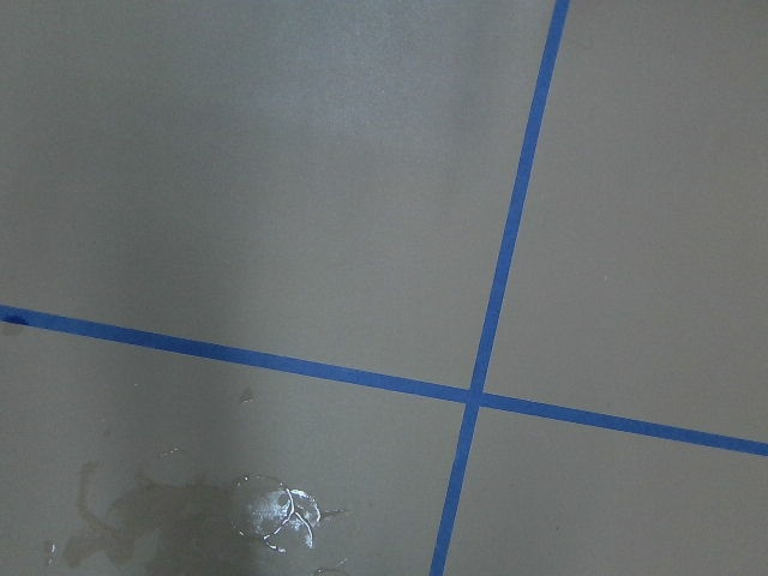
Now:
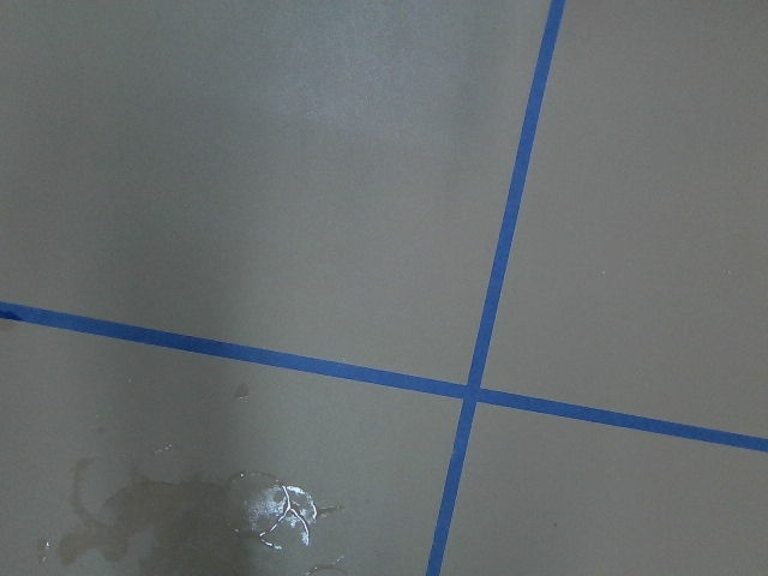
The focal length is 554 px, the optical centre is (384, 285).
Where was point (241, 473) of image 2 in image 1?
[246, 476]
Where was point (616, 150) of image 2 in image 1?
[617, 157]
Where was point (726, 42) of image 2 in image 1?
[727, 50]
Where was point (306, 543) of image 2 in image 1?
[310, 545]
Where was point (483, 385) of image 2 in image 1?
[485, 390]
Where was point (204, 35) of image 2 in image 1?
[210, 43]
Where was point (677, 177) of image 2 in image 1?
[678, 183]
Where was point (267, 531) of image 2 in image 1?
[271, 533]
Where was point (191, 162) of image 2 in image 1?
[197, 168]
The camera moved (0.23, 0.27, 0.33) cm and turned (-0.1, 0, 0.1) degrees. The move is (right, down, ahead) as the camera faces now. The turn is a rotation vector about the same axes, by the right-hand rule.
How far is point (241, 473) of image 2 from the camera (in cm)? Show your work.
Same point in image 1: (246, 476)
Lens distortion: small
Corrected for the turn = (246, 476) rotated by (0.1, 0, -0.1) degrees = (246, 475)
Shift in x = 246 - 241 = 5 px, too small to triangulate
Estimated depth: about 36.9 cm
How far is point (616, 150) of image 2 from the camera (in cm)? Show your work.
Same point in image 1: (617, 157)
Lens distortion: small
Corrected for the turn = (617, 157) rotated by (0.1, 0, -0.1) degrees = (617, 156)
Shift in y = 156 - 150 = 6 px, too small to triangulate
Estimated depth: about 39.4 cm
